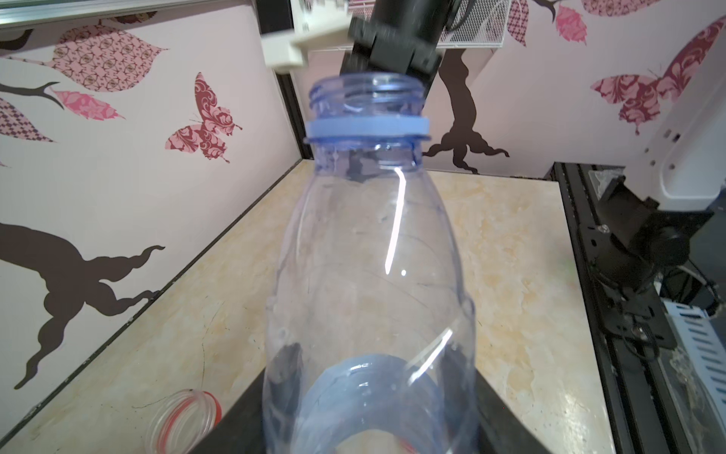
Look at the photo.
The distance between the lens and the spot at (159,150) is 19.9in.
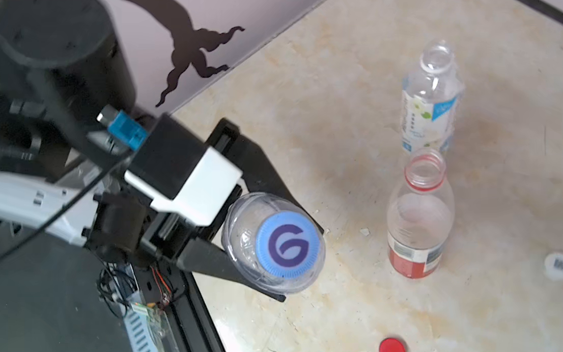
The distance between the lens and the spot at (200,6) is 27.6in.
